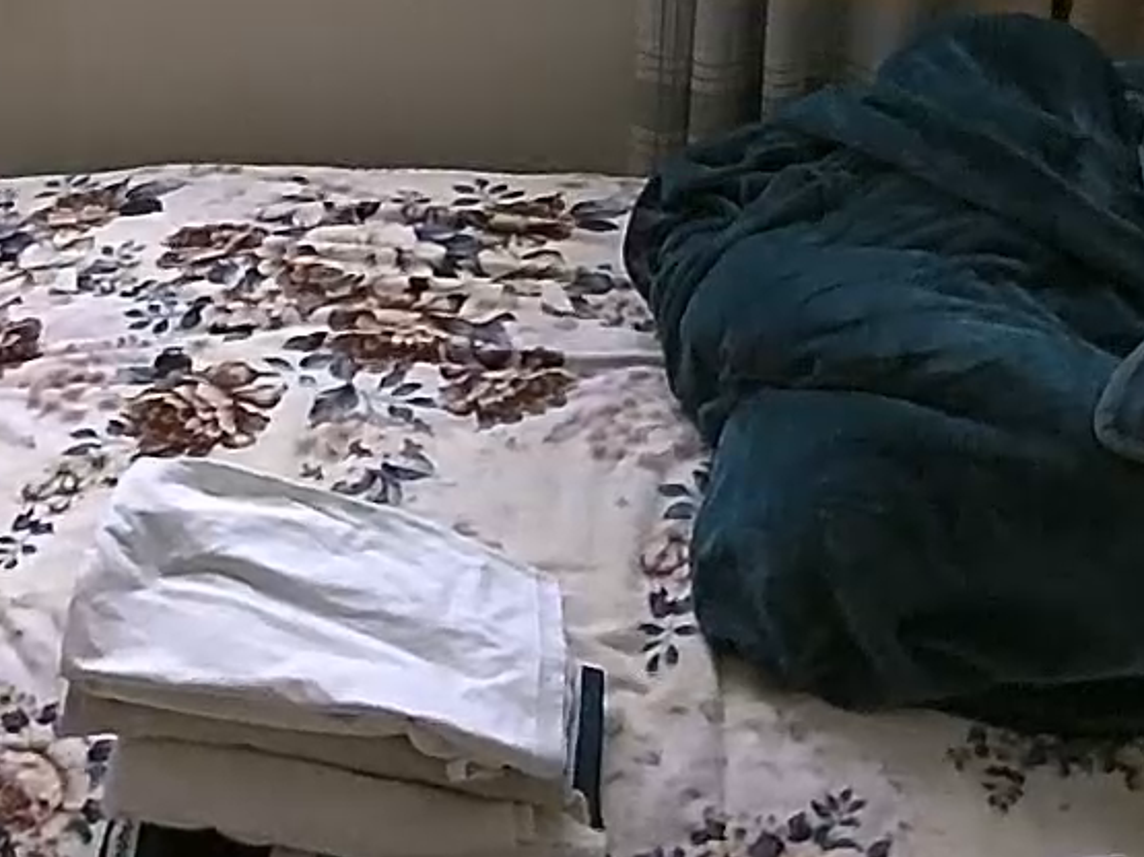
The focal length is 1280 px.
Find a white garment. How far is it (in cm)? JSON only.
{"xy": [231, 596], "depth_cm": 82.3}
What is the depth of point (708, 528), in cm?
106.4
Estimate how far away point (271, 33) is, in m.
2.180
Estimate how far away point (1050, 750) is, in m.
0.924
